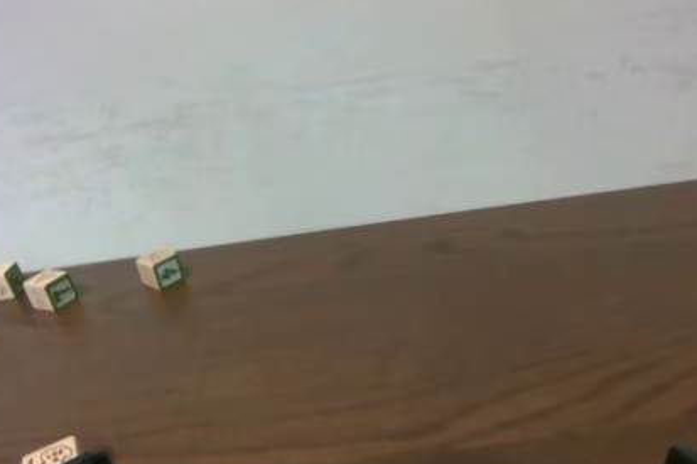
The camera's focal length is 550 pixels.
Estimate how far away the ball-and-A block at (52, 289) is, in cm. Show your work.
True span ≈ 4.3 cm
Opposite edges: (29, 301), (72, 280)
Apparent span = √((72 − 29)² + (301 − 280)²) = 48 px
Depth = focal length × true span ÷ apparent span = 550 × 4.3 ÷ 48 = 49.3 cm
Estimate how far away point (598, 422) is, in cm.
32.5
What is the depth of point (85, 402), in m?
0.396
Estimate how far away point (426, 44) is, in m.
0.517
